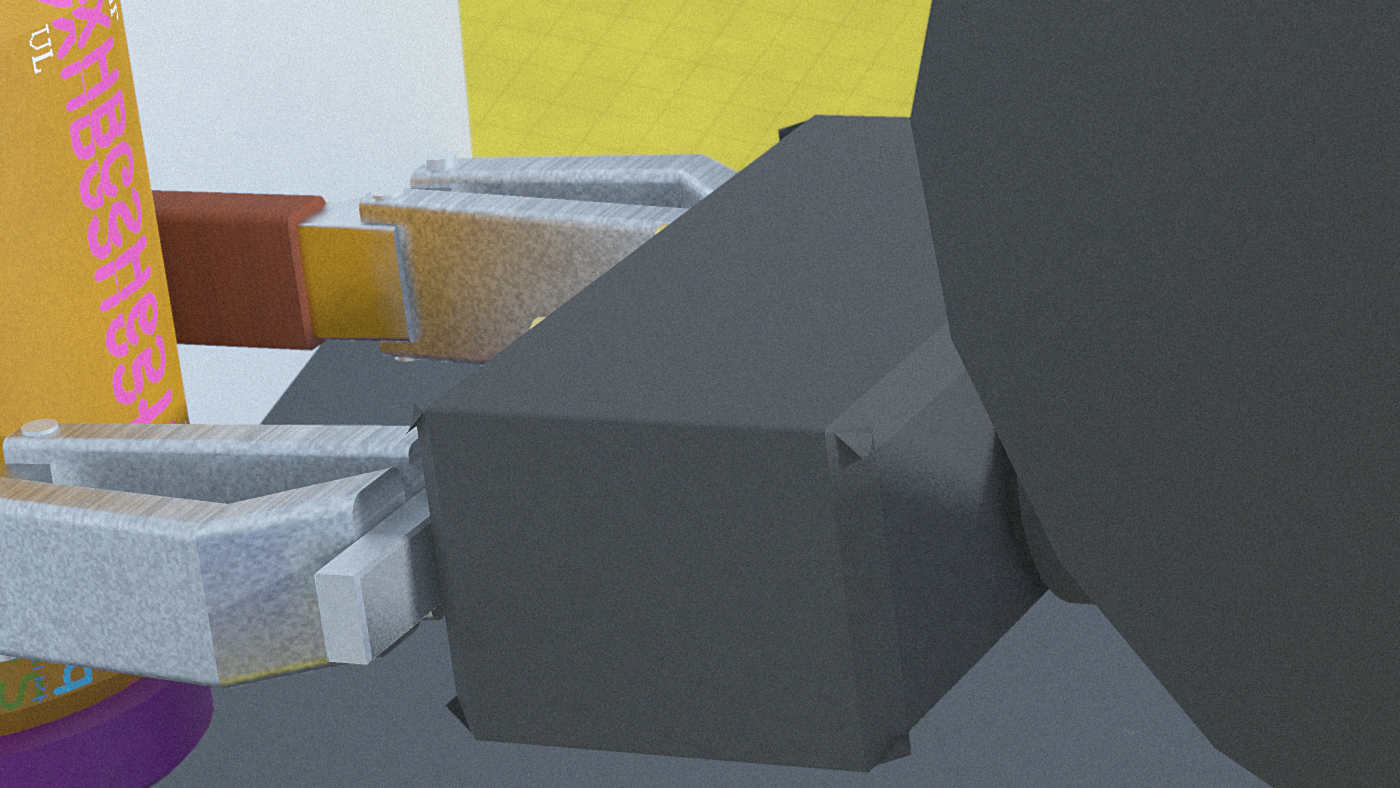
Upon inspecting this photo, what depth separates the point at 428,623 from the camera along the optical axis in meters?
1.00

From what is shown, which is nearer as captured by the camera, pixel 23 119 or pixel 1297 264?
pixel 1297 264

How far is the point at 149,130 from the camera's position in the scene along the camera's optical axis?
97.7 centimetres

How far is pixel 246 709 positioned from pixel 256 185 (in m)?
0.10

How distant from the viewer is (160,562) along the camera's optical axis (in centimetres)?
62.7

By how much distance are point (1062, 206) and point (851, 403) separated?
0.621 feet

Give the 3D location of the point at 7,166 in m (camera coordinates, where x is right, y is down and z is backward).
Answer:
(-0.087, -0.028, -0.683)

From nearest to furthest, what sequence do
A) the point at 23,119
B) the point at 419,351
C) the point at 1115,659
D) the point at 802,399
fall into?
1. the point at 802,399
2. the point at 23,119
3. the point at 419,351
4. the point at 1115,659

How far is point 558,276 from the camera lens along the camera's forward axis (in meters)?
0.72

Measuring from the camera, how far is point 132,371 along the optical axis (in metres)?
0.70

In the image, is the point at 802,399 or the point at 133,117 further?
the point at 133,117

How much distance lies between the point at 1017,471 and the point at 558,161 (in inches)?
12.10

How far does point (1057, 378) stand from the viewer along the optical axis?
0.43 meters

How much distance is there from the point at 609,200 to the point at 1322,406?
338 millimetres

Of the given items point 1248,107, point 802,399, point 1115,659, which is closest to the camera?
point 1248,107

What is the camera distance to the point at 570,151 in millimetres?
2661

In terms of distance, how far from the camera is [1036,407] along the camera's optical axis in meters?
0.43

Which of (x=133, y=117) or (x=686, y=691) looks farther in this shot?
(x=133, y=117)

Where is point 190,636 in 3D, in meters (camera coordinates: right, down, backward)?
(-0.059, 0.028, -0.629)

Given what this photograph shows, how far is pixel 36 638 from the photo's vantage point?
64.3cm

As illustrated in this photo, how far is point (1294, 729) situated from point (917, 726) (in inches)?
21.51

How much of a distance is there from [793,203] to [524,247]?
5.5cm

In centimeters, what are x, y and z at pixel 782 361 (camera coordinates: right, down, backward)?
(0.9, -0.4, -62.0)
